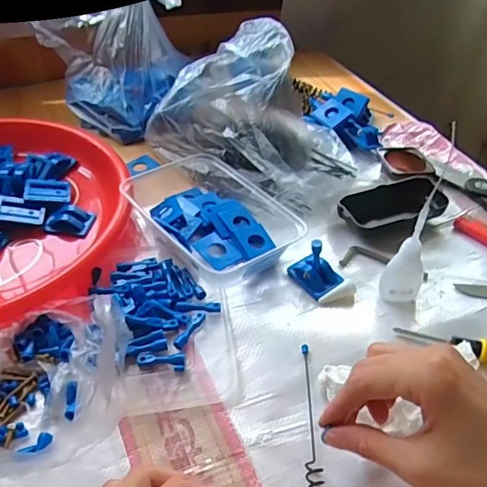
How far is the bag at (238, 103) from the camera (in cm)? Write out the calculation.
Endpoints: (206, 55), (304, 213)
Physical span ≈ 20.3 cm
Span in pixels = √((304 - 206)² + (213 - 55)²) = 186 px
Focal length ≈ 490 px
Depth = focal length × physical span / span in pixels = 490 × 20.3 / 186 = 53.5 cm
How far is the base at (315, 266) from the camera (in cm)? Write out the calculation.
Endpoints: (289, 266), (324, 300)
Physical span ≈ 4.4 cm
Span in pixels = √((324 - 289)² + (300 - 266)²) = 49 px
Depth = focal length × physical span / span in pixels = 490 × 4.4 / 49 = 44.0 cm
